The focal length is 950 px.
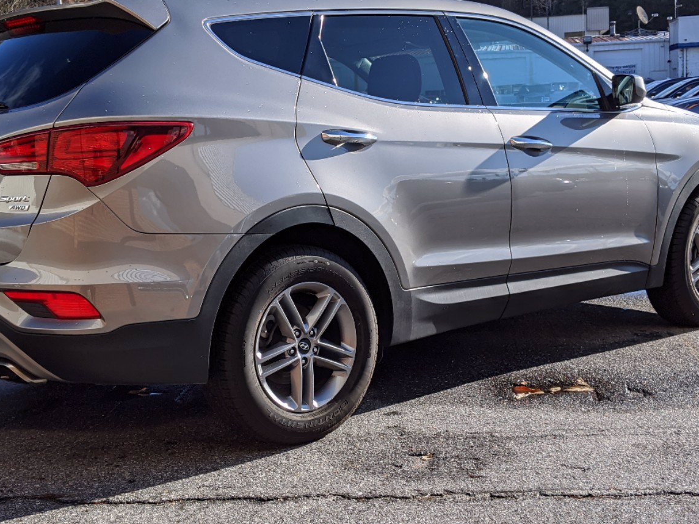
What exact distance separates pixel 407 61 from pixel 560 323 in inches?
90.5

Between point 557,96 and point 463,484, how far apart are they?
2252 mm

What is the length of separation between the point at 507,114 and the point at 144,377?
2.11 m

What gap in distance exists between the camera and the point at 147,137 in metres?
3.32

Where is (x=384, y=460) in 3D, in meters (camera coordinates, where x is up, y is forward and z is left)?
(-0.75, 3.65, -0.13)

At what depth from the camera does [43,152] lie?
3.29m

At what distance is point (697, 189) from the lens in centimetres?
540

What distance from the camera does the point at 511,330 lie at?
568 centimetres

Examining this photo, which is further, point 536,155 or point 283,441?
point 536,155

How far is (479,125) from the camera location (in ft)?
14.2

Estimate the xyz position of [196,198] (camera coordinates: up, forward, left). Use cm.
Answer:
(23, 338, 55)

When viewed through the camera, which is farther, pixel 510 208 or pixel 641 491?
pixel 510 208

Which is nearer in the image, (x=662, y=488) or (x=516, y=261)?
(x=662, y=488)

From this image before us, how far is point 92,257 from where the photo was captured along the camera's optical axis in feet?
10.7

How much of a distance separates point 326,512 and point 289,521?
136 mm

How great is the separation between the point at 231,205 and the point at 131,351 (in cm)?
63

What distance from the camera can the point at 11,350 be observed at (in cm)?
337

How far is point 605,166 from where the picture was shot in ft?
15.8

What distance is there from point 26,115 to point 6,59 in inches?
20.5

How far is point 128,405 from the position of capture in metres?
4.36

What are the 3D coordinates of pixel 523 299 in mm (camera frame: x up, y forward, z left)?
(-175, 4529, -820)
